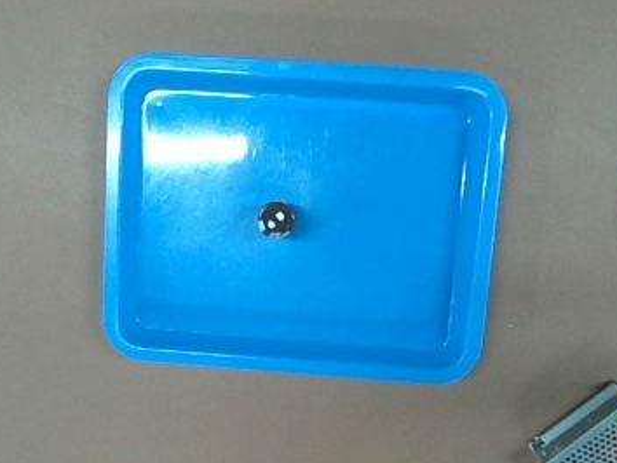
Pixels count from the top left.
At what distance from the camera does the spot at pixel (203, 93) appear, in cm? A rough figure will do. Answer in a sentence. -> The distance from the camera to the spot at pixel (203, 93) is 60 cm.
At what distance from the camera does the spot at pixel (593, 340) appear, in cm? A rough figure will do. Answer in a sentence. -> The distance from the camera to the spot at pixel (593, 340) is 61 cm.
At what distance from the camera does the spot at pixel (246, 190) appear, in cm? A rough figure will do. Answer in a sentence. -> The distance from the camera to the spot at pixel (246, 190) is 61 cm.
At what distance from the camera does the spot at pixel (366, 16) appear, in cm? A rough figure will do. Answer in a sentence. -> The distance from the camera to the spot at pixel (366, 16) is 60 cm.
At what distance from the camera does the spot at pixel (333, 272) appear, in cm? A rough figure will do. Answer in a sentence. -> The distance from the camera to the spot at pixel (333, 272) is 61 cm.
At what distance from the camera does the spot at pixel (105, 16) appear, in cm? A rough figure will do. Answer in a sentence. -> The distance from the camera to the spot at pixel (105, 16) is 60 cm.
